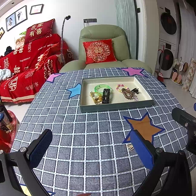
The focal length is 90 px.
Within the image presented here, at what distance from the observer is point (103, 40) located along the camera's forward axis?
3.758 feet

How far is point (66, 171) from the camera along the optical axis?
0.171 m

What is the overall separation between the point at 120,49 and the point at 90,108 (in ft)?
4.077

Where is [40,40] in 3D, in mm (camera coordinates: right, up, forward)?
(-1029, 1097, 1233)

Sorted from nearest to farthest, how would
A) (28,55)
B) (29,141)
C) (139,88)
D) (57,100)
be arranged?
(29,141) < (57,100) < (139,88) < (28,55)

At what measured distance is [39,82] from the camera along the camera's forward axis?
105.1 centimetres

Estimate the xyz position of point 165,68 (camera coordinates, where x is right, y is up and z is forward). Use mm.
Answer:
(1470, 670, 1567)

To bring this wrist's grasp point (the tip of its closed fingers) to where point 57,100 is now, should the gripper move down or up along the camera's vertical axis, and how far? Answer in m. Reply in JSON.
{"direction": "up", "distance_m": 0.030}

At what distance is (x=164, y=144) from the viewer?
0.209m

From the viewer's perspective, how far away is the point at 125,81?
0.501 meters

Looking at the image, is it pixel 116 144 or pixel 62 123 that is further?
pixel 62 123

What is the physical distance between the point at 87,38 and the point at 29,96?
1.249m

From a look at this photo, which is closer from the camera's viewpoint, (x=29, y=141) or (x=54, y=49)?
(x=29, y=141)

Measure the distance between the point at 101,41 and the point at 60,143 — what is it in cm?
129.8

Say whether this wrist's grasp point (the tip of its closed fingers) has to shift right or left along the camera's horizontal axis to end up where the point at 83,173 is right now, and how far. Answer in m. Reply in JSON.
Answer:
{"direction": "left", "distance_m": 0.022}

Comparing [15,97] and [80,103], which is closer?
[80,103]

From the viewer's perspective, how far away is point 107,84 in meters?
0.481

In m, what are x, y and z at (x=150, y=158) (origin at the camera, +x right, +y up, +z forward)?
(0.047, -0.050, 0.058)

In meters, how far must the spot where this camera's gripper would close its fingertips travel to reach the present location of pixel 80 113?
0.211

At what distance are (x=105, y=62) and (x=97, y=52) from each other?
171 mm

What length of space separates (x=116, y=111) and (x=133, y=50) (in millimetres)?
1361

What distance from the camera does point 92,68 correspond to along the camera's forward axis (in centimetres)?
102.4

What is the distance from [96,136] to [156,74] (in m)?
1.736

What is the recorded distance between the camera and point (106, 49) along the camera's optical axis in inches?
44.46

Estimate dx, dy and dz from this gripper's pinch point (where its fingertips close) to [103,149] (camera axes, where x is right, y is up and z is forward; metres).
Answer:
(0.026, -0.096, 0.097)

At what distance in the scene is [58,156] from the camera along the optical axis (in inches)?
8.04

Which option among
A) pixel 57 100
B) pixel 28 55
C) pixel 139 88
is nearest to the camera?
pixel 57 100
